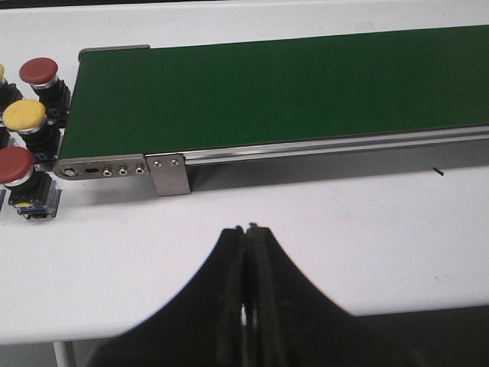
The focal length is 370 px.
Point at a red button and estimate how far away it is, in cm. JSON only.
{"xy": [40, 70], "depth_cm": 39.7}
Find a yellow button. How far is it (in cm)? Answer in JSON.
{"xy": [24, 115], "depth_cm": 36.2}
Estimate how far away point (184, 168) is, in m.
0.359
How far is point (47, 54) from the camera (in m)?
0.528
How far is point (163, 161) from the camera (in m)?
0.346
